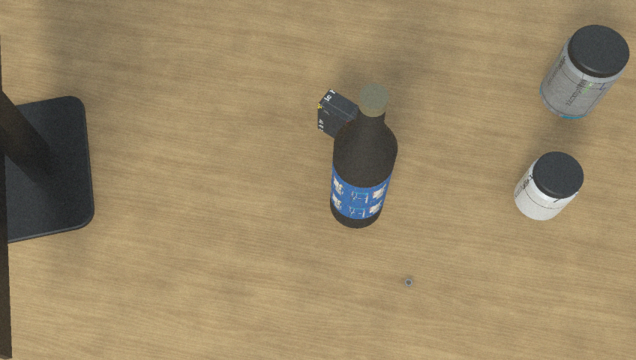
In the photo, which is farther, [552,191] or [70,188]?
[70,188]

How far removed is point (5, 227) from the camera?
794 mm

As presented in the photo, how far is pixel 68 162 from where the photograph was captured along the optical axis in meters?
0.937

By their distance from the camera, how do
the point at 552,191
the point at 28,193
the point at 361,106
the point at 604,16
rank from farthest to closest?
the point at 604,16 > the point at 28,193 > the point at 552,191 > the point at 361,106

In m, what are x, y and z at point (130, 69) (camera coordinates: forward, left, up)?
(1.013, 0.298, 0.175)

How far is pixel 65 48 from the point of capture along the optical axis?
1028 millimetres

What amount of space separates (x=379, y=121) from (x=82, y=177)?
1.586ft

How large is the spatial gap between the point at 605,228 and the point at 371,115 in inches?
18.10

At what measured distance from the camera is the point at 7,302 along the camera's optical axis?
753 mm

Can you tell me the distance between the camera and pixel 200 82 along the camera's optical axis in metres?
1.004

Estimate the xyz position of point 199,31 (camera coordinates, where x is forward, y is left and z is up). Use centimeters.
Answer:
(104.3, 19.4, 24.3)

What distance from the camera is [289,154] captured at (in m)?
0.955

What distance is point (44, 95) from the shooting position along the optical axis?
993mm

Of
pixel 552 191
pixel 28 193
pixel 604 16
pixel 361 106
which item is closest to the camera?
pixel 361 106

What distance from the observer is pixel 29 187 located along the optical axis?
36.24 inches

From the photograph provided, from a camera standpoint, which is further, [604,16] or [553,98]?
[604,16]

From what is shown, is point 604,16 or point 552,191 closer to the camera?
point 552,191

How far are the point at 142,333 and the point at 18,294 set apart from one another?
0.595 ft

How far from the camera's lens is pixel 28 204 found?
91.1 cm

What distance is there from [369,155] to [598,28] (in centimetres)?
42.1

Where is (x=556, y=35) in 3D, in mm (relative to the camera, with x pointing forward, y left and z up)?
(1044, -390, 236)

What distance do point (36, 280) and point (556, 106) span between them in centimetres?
79.1

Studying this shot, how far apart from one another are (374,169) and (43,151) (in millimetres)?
495
